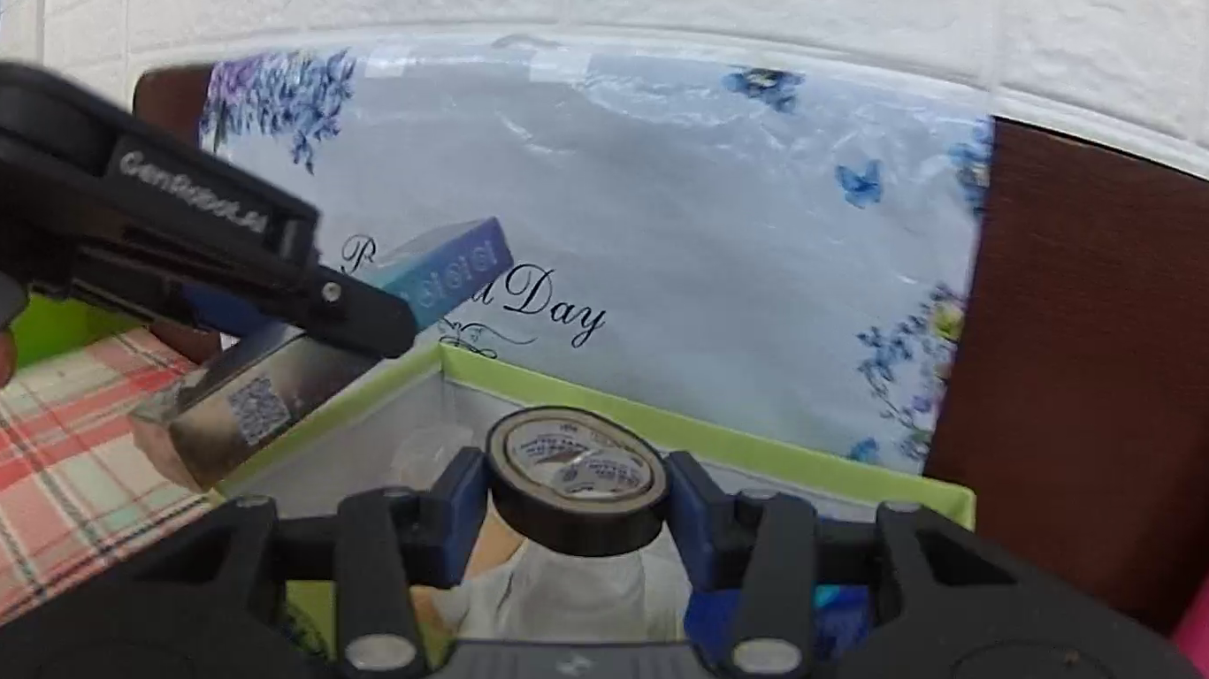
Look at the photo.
What is the depth value of the black tape roll? In inches, please. Round it. Say it as you would aloud.
=> Five inches.
Would a 2 inches slot accommodate the black tape roll widthwise? Return a boolean.
=> True
